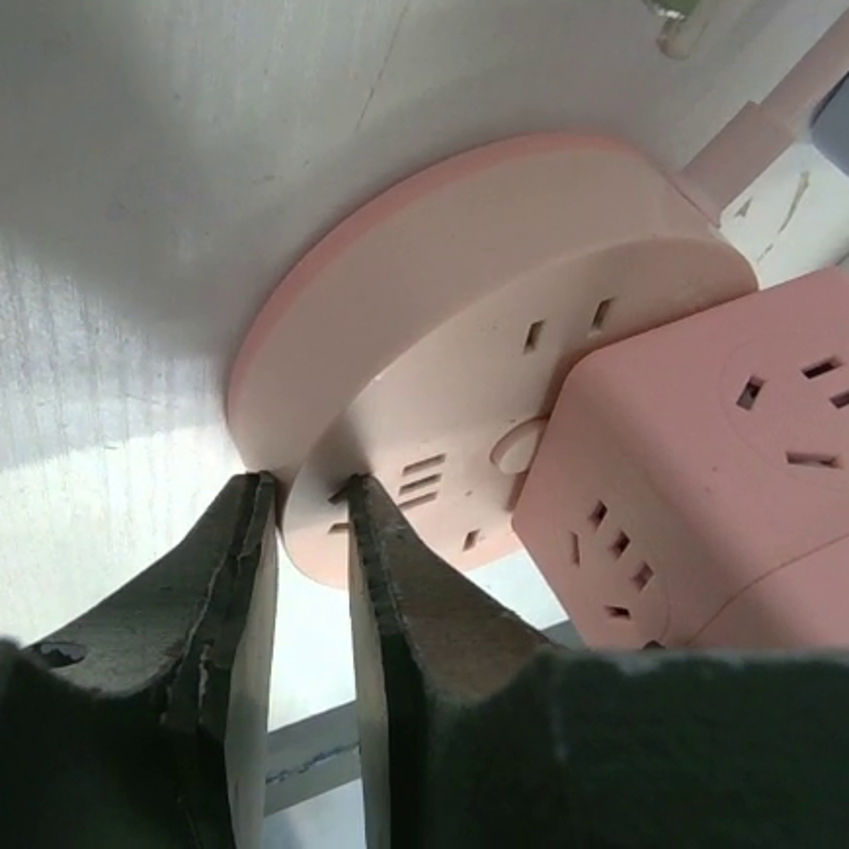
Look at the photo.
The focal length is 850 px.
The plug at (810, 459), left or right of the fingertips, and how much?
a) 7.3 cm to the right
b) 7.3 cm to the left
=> a)
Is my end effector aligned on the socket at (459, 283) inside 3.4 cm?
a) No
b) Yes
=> a)
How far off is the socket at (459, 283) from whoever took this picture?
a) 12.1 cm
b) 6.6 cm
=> a)
